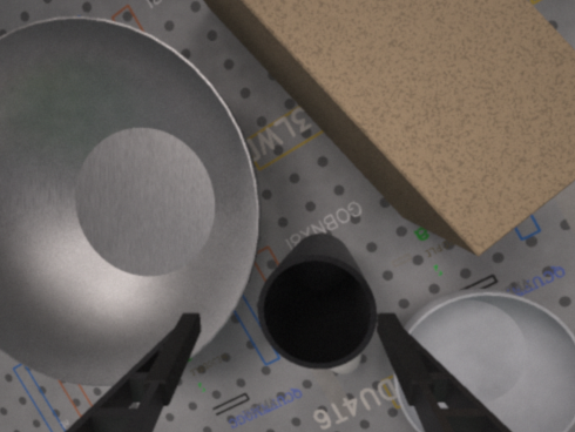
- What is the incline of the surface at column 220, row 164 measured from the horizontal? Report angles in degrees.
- ~35°
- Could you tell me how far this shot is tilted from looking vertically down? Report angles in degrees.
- ~10°
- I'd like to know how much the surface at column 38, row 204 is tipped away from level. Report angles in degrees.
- ~38°
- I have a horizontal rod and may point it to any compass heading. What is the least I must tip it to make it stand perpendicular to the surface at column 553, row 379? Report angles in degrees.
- ~29°
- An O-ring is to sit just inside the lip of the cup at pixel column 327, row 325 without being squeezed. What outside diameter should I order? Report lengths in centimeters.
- ~5.0 cm
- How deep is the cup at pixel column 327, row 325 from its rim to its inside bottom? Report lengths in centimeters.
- ~8.5 cm
